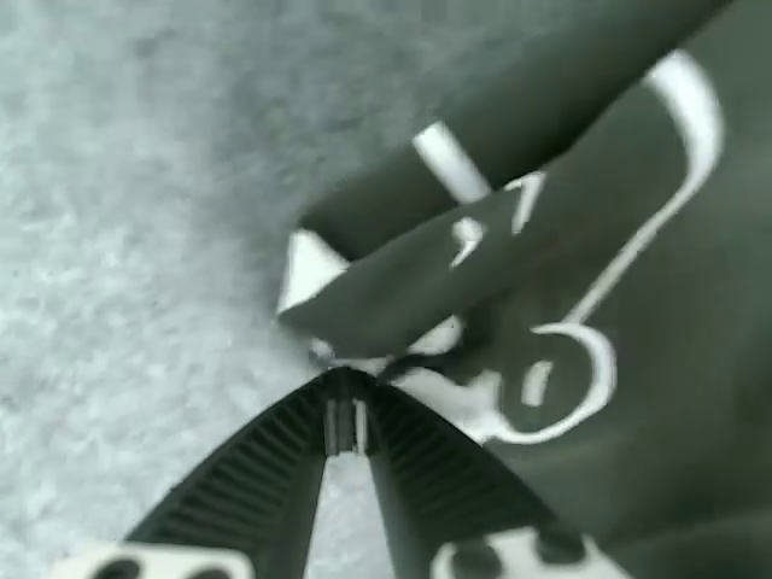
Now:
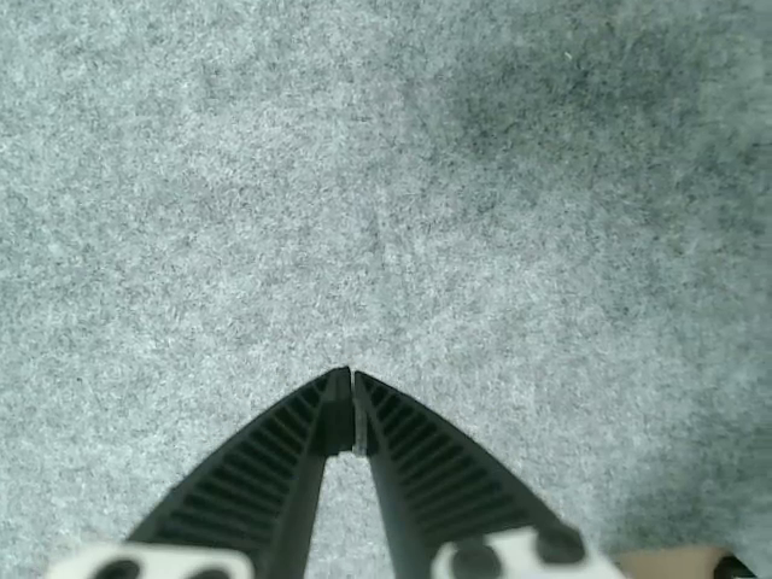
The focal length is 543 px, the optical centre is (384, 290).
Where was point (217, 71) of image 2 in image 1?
out of view
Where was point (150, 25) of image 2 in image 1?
out of view
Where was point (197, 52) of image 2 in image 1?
out of view
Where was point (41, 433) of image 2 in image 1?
out of view
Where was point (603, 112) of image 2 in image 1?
hidden
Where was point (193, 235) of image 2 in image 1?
out of view
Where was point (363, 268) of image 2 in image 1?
out of view
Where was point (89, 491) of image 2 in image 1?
out of view
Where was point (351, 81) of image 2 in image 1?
out of view
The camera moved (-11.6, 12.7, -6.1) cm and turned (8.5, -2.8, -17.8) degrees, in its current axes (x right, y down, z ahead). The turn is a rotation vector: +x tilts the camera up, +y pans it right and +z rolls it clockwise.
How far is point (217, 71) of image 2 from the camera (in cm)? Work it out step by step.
Same point in image 1: out of view, so can't triangulate
Depth by eye: about 20.8 cm
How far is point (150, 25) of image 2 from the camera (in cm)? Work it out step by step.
Same point in image 1: out of view, so can't triangulate
Depth by eye: about 20.8 cm
